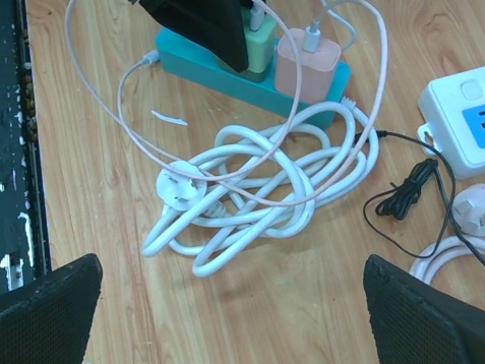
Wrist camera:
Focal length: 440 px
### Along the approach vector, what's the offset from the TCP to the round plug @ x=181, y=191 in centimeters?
12.2 centimeters.

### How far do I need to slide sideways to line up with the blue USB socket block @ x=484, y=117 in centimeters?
Right by 18.5 centimeters.

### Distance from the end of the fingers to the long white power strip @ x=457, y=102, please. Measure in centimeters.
27.0 centimeters.

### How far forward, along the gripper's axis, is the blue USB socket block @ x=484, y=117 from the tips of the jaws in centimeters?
18.6 centimeters.

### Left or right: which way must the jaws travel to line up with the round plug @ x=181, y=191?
Left.

